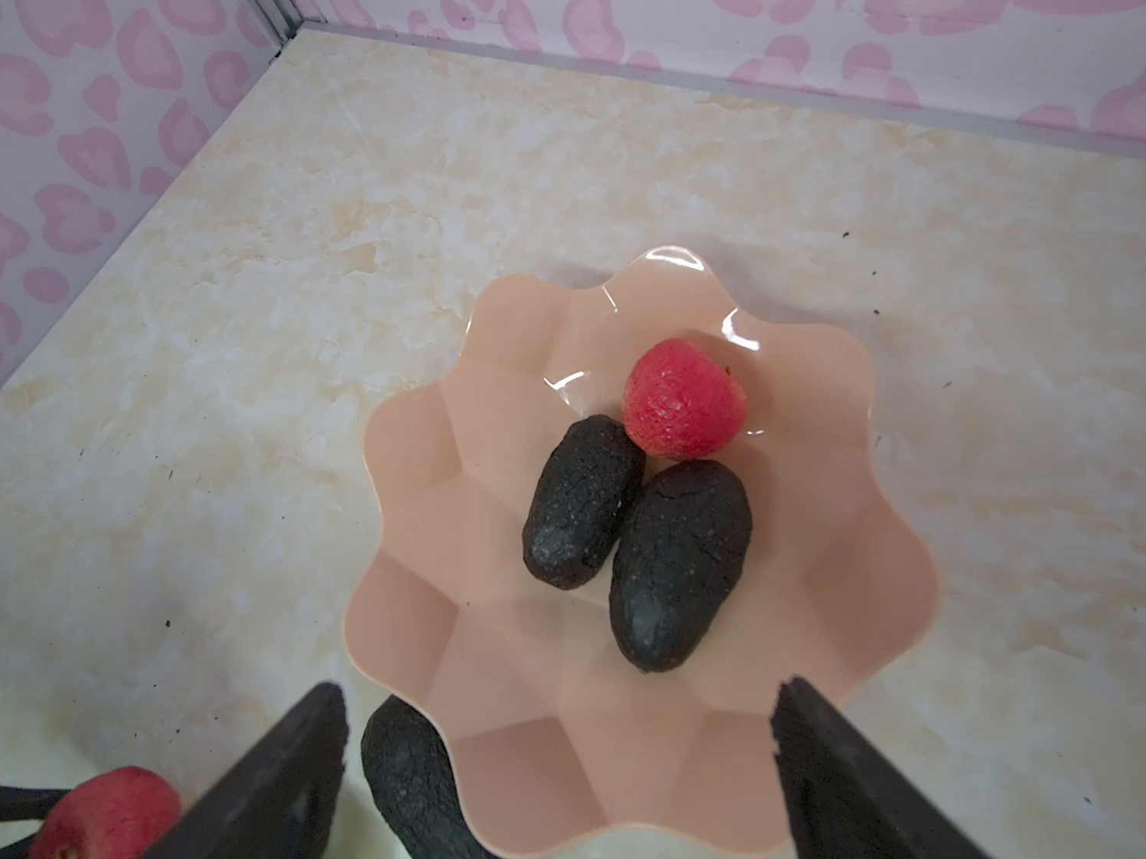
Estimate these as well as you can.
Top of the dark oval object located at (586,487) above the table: 5.4 centimetres
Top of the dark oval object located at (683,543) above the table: 5.9 centimetres
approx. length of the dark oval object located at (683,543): 8.8 centimetres
